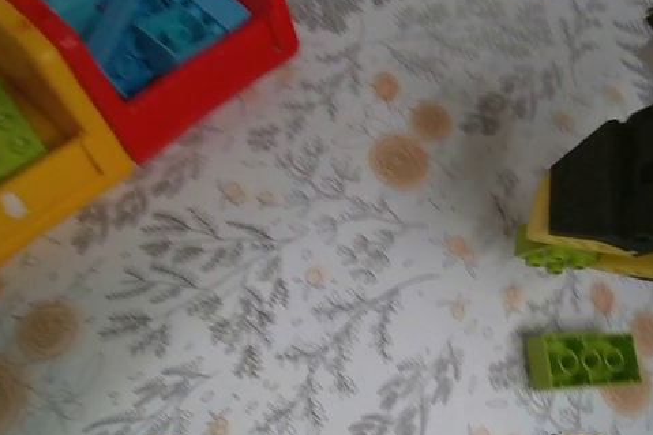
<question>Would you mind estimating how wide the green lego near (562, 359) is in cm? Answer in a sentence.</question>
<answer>To grasp the green lego near (562, 359), the gripper must open about 3.0 centimetres.</answer>
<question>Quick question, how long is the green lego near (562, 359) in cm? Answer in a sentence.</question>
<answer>Physically, the green lego near (562, 359) is about 6.8 centimetres in length.</answer>
